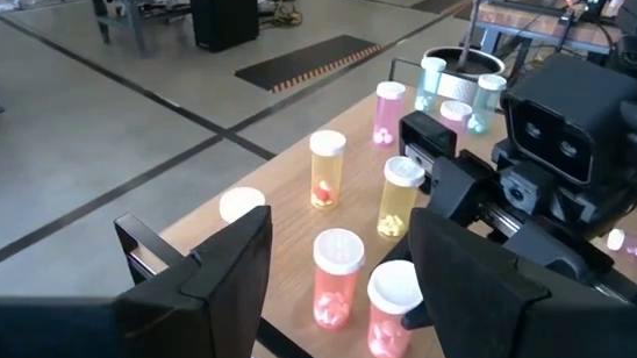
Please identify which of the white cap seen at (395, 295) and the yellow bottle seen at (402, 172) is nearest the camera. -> the white cap
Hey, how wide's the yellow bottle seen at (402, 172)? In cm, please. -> 2.2 centimeters
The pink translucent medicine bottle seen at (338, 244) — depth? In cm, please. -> 19.7 centimeters
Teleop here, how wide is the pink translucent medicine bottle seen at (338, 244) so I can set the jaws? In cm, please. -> 2.1 centimeters
